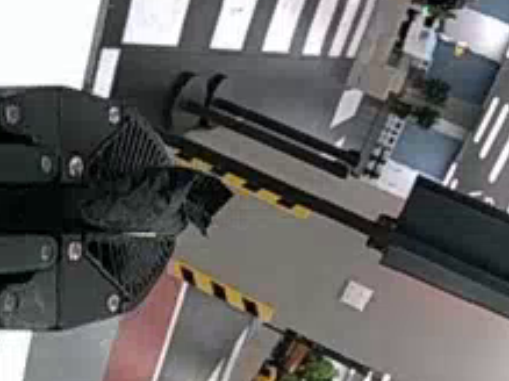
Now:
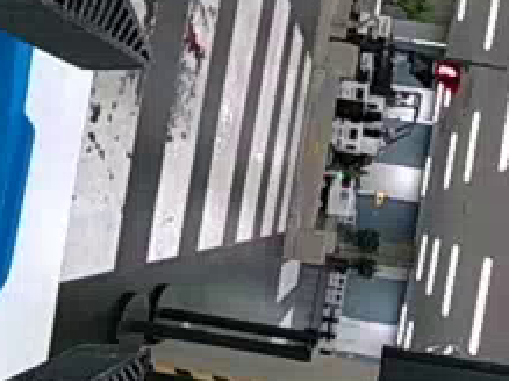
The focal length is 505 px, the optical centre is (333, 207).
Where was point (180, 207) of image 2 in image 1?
out of view
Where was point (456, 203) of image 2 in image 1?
out of view
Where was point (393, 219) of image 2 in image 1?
[469, 75]
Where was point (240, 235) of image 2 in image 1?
[308, 48]
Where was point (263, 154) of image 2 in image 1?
out of view
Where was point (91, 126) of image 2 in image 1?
out of view
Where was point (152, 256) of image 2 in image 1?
[216, 43]
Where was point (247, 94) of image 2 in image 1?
out of view
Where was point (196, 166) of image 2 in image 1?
out of view
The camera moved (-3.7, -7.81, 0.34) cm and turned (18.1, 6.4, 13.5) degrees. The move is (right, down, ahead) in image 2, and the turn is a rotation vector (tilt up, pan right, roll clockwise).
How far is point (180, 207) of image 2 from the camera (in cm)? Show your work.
Match in image 1: out of view, so can't triangulate
Depth ≈ 278.8 cm
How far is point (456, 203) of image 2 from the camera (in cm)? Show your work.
Match in image 1: out of view, so can't triangulate
Depth ≈ 894.3 cm
